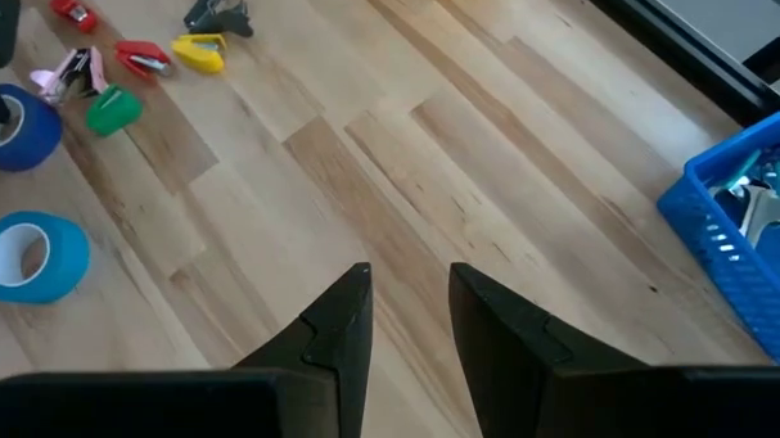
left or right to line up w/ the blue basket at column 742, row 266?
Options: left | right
right
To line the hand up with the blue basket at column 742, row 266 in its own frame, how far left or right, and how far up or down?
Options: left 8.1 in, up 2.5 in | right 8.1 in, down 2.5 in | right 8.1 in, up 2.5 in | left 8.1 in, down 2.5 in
right 8.1 in, down 2.5 in
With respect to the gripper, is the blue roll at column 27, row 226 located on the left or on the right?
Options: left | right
left
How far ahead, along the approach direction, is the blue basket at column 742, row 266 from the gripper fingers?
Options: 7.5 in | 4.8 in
4.8 in
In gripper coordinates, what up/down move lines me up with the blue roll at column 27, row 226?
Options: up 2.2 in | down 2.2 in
down 2.2 in
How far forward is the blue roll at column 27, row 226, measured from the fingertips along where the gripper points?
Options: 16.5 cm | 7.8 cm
16.5 cm
